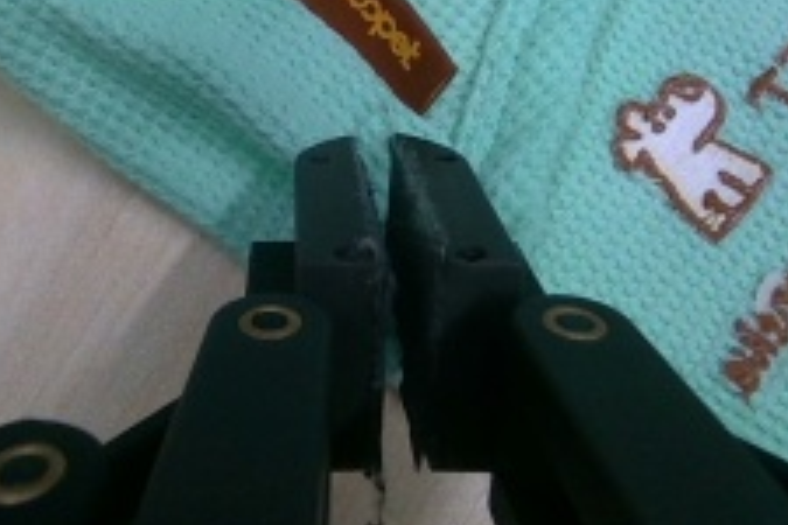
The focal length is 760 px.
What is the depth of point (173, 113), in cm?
9.7
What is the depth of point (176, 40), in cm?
9.5
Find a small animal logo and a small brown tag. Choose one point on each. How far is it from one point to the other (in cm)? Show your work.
Small animal logo: at (688, 155), depth ≈ 10.1 cm
Small brown tag: at (369, 15), depth ≈ 10.3 cm
Offset in the image plane ≈ 4.6 cm
Depth offset = 10.3 - 10.1 = 0.2 cm
Distance = sqrt(offset in the image plane^2 + depth offset^2) = sqrt(4.6^2 + 0.2^2) = 4.6 cm
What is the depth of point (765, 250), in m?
0.10
